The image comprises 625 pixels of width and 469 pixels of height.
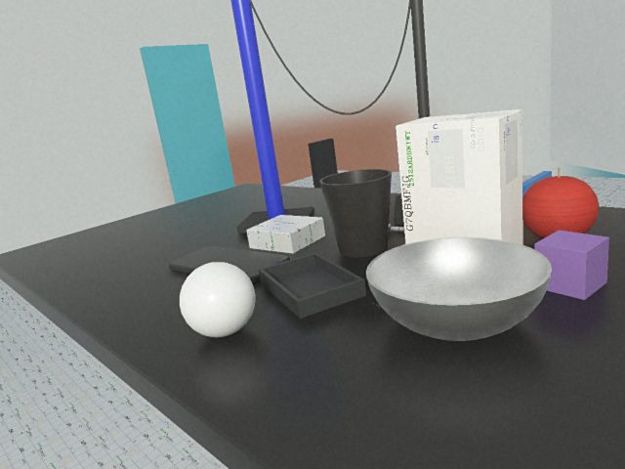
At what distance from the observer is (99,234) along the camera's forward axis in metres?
0.880

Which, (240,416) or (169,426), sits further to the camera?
(169,426)

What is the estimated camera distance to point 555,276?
1.347 feet

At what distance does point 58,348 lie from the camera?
8.407 feet

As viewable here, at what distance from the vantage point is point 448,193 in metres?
0.453

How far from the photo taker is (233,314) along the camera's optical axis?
395 mm

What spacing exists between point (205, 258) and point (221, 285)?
0.782ft

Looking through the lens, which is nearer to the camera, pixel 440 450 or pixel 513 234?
pixel 440 450

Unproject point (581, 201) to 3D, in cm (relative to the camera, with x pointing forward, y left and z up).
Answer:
(48.9, -28.1, 3.4)

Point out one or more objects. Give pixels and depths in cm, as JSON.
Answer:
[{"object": "ball", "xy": [217, 299], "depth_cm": 38.8}, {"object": "cup", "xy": [358, 210], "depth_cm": 54.2}, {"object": "box", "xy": [286, 234], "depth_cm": 61.1}]

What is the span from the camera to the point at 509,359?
332 mm

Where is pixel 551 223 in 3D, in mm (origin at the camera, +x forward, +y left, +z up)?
(500, -255, 12)

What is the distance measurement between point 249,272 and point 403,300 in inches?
10.11

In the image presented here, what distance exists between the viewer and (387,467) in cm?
25.4

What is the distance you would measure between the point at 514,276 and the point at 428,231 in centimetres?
10.3

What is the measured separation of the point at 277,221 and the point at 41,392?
2046mm

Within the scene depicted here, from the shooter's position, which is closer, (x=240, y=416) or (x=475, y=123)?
(x=240, y=416)

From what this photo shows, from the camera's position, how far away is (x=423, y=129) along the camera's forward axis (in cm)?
44.9
